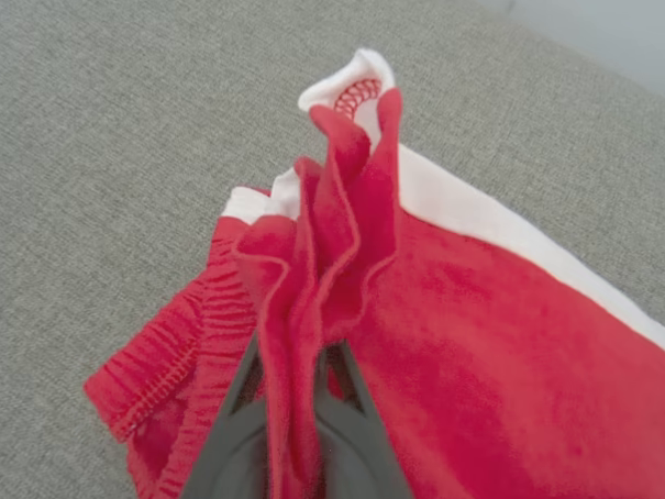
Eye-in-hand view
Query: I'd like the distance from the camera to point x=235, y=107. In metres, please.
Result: 0.218 metres
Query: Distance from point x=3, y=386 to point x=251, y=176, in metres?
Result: 0.109 metres
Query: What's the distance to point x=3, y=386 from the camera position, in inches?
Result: 6.1 inches
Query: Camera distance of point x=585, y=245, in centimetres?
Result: 21.2 centimetres
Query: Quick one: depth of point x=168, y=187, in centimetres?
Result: 19.4 centimetres
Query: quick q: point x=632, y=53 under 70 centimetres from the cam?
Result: Yes
